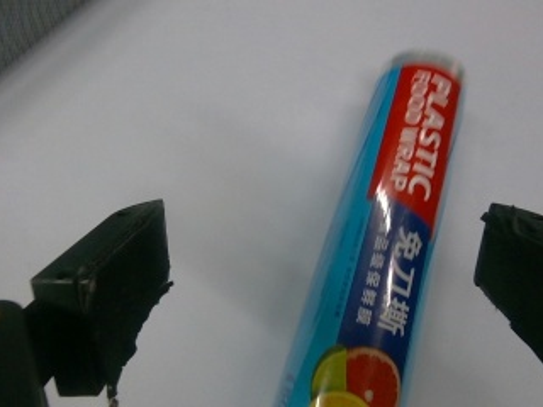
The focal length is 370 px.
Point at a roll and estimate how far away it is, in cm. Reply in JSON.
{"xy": [387, 246], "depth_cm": 18.0}
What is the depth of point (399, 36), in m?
0.309
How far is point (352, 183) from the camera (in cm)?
20.8
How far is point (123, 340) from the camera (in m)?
0.071
